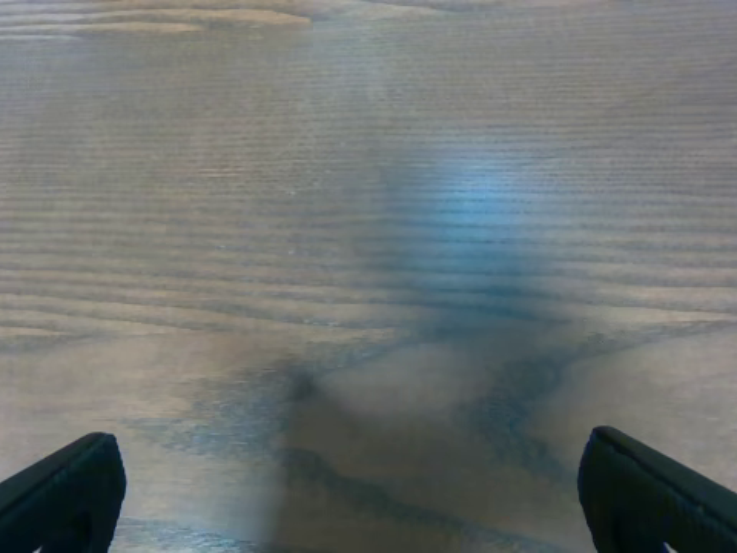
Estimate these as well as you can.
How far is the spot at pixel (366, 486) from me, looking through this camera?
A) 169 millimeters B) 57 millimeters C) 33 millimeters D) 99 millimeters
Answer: A
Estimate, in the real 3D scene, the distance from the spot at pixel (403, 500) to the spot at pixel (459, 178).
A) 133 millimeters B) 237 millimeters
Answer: A
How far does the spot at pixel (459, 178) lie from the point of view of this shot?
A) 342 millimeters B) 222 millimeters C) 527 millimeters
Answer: B
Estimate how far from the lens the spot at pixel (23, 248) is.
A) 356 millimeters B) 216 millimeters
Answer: B
